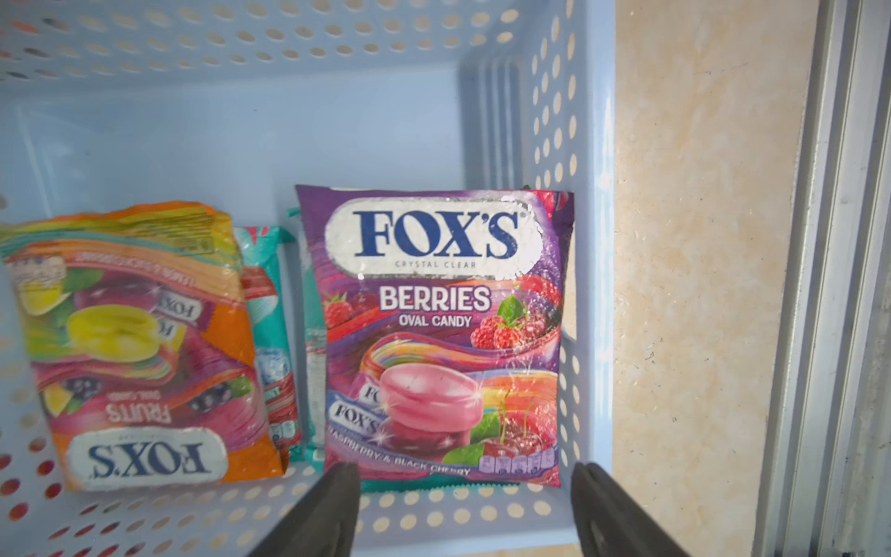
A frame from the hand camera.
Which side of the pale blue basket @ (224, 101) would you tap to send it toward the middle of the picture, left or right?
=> left
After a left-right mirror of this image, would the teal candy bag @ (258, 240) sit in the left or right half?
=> right
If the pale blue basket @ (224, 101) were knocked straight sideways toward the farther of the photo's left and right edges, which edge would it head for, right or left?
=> right
